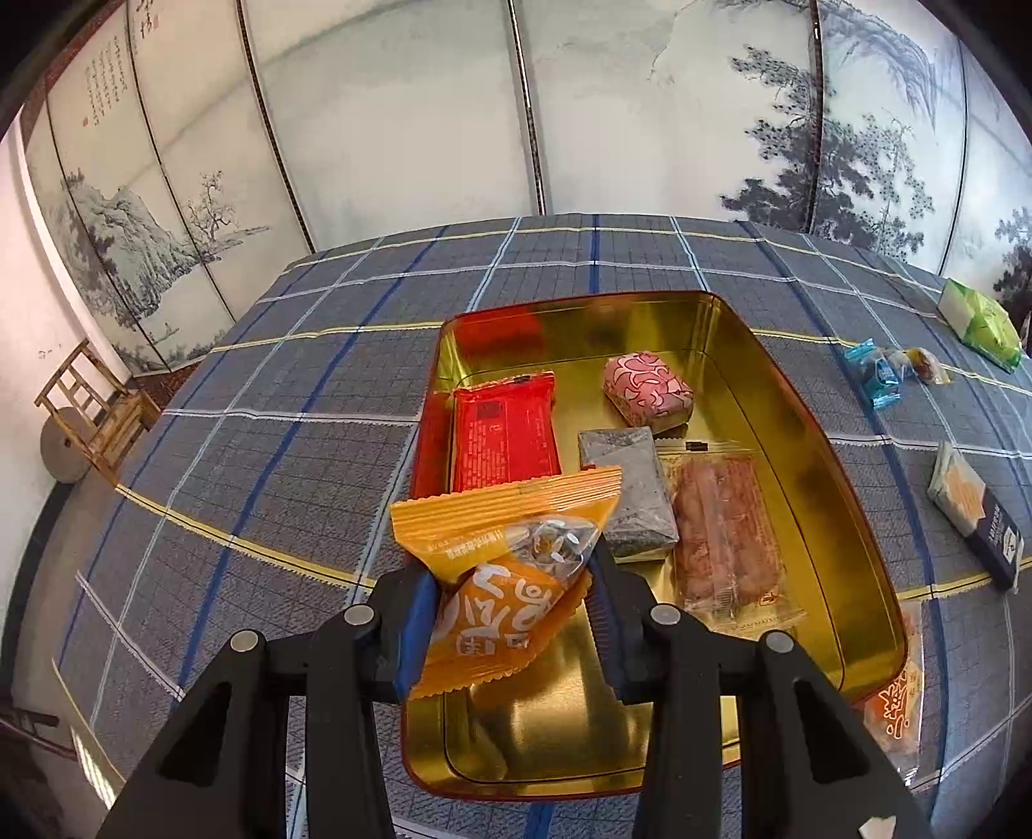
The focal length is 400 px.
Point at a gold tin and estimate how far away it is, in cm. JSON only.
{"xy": [542, 732], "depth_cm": 12.3}
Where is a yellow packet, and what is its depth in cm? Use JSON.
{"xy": [524, 537], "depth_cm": 9.4}
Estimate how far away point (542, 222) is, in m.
0.47
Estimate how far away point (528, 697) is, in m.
0.13
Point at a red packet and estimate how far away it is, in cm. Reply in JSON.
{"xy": [503, 421], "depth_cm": 21.6}
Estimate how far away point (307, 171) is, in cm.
57.4
